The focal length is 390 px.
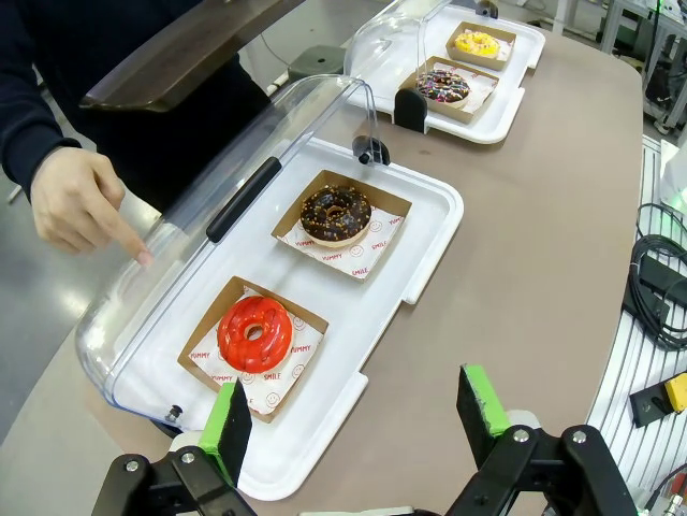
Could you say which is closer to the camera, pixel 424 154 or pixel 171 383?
pixel 171 383

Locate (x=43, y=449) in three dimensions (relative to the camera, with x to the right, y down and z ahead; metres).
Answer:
(-1.351, 0.842, 1.226)

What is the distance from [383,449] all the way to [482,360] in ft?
0.49

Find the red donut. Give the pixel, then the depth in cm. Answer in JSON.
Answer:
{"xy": [254, 334], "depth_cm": 45.2}

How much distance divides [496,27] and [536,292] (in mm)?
660

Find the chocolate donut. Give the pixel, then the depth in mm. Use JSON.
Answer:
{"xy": [335, 211], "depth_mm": 501}

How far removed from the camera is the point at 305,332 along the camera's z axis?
1.485 ft

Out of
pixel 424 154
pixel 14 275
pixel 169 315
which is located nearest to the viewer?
pixel 169 315

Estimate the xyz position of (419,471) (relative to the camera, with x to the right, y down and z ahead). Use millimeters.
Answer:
(82, 222, 368)

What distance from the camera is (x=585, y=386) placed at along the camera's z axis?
382 mm

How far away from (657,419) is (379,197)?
1.887 feet

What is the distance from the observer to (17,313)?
1658 mm

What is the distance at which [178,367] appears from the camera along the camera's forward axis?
0.45 meters

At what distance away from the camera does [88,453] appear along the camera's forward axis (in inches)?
48.10

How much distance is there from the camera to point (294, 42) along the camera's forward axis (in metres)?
2.48

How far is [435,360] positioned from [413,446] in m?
0.10

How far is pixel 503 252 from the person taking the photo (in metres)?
0.48

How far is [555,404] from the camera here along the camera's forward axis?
14.92 inches

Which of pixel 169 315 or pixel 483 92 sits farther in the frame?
pixel 483 92
